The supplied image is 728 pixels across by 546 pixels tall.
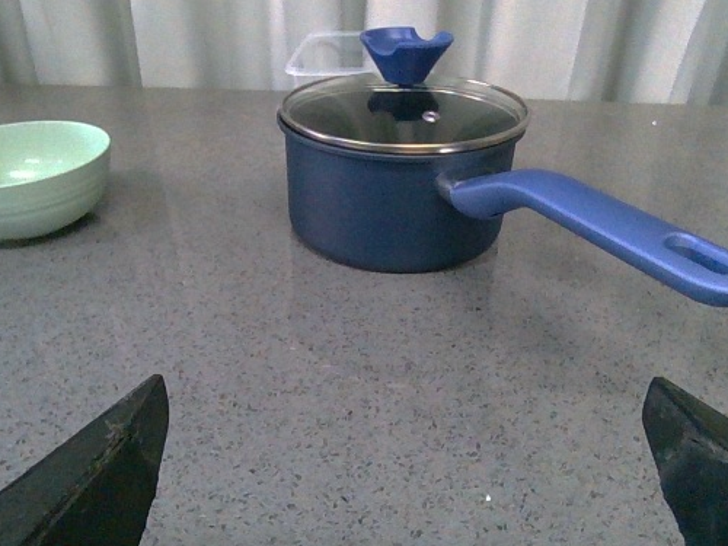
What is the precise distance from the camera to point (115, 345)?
31.8 cm

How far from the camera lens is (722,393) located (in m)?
0.298

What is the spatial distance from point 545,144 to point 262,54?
1.319 ft

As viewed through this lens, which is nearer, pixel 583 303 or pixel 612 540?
pixel 612 540

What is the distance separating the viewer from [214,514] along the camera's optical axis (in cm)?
23.1

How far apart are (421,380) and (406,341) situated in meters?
0.032

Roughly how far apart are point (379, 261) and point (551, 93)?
1.646ft

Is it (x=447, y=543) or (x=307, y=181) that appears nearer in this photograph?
(x=447, y=543)

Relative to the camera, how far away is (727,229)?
17.91 inches

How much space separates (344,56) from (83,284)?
0.508m

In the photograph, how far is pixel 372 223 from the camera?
1.203ft

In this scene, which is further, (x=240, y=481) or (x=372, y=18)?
(x=372, y=18)

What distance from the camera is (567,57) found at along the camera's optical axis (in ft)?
2.407

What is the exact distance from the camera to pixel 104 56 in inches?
30.56

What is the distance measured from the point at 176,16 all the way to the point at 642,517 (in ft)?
2.465

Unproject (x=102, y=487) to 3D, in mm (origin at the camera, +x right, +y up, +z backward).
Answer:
(-35, -29, -77)

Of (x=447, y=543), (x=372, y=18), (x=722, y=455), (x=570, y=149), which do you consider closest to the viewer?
(x=722, y=455)

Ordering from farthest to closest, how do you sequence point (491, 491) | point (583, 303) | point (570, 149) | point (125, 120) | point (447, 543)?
point (125, 120)
point (570, 149)
point (583, 303)
point (491, 491)
point (447, 543)

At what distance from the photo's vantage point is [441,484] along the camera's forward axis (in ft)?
0.808

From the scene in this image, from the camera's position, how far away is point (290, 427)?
0.889 ft

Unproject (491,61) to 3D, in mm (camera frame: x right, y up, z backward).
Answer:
(165, 275, -751)

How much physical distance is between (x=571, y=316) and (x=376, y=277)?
123mm

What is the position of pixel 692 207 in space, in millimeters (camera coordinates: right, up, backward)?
(274, 55, -488)
